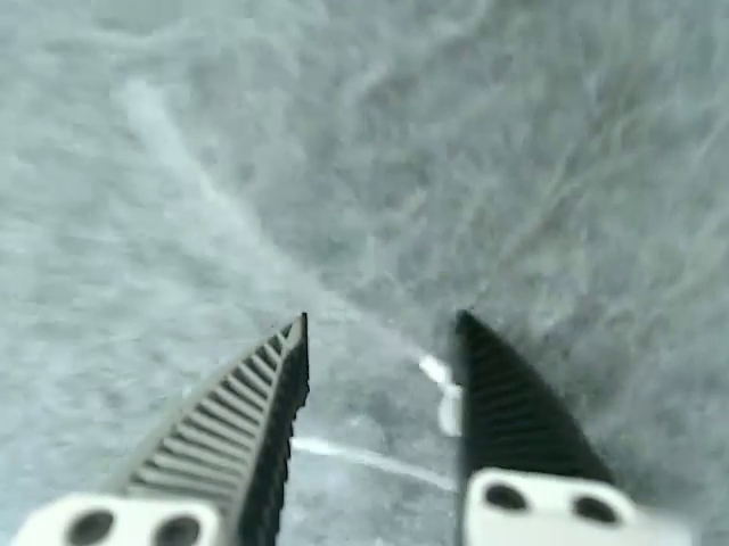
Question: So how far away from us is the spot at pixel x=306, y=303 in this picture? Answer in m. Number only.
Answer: 0.135

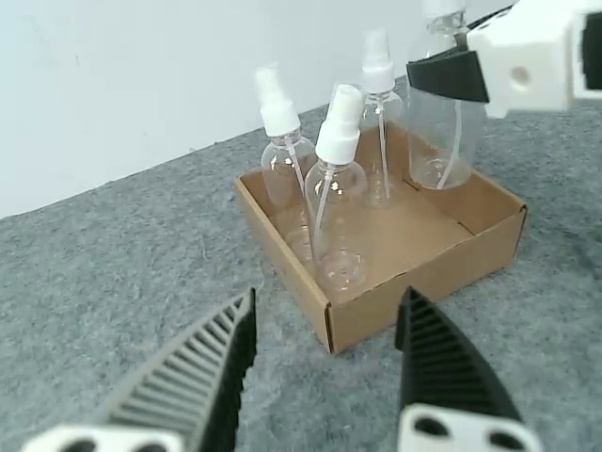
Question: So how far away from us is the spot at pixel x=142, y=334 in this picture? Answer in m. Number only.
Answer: 0.280

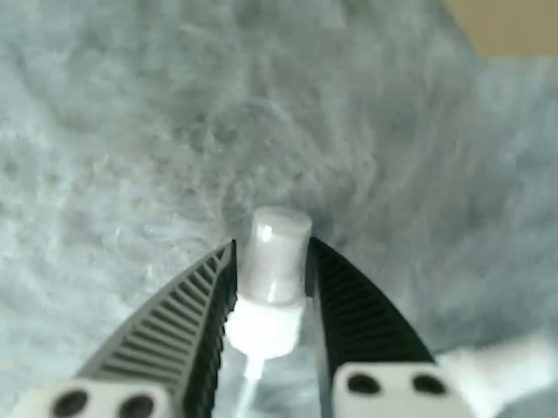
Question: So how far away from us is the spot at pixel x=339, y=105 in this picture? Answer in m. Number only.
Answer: 0.119

